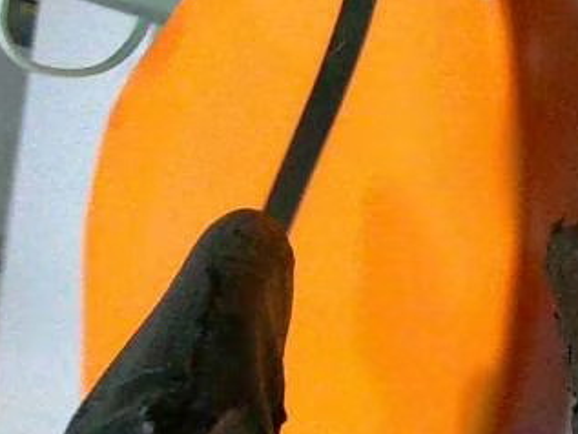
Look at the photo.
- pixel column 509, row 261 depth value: 4.5 in
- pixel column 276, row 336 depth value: 3.3 in
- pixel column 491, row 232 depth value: 4.6 in
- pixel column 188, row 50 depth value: 10.8 in
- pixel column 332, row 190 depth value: 7.1 in
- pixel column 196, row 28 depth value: 10.7 in
